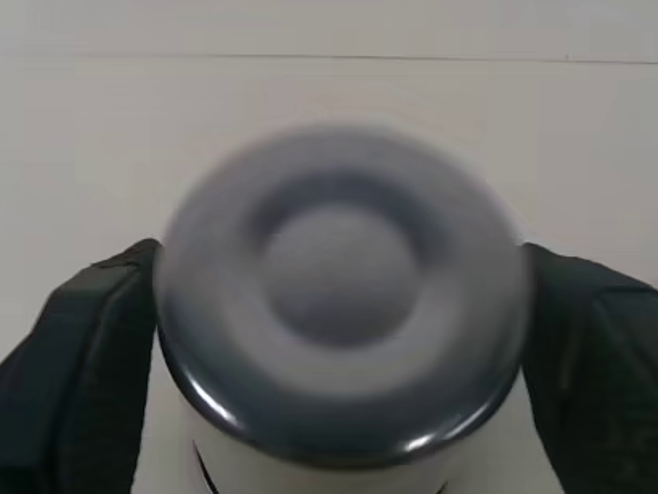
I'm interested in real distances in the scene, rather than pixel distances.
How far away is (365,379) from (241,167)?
3.4cm

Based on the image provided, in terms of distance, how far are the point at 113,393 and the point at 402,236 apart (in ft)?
0.130

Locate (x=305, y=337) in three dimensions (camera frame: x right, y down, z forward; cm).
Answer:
(-0.3, 1.1, 7.7)

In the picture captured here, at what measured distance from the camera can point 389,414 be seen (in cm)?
7.4

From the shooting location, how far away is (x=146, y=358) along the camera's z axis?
0.082 m

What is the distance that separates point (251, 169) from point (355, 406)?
0.035 m

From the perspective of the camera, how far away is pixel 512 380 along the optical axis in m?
0.081

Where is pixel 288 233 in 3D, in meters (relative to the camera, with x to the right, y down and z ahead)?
(-0.005, -0.002, 0.081)

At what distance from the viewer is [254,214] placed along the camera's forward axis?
0.083m

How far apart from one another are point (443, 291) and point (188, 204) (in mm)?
37

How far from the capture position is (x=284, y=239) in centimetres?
8.1

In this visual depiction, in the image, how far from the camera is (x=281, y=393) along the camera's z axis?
74 millimetres

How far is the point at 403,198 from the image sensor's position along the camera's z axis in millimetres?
84

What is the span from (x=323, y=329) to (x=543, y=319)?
2.8 cm

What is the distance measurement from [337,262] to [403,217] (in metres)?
0.011

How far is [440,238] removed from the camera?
0.083 m

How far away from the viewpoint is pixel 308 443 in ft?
0.239

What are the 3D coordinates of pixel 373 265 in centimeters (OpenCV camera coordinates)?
(0.5, 0.2, 8.0)
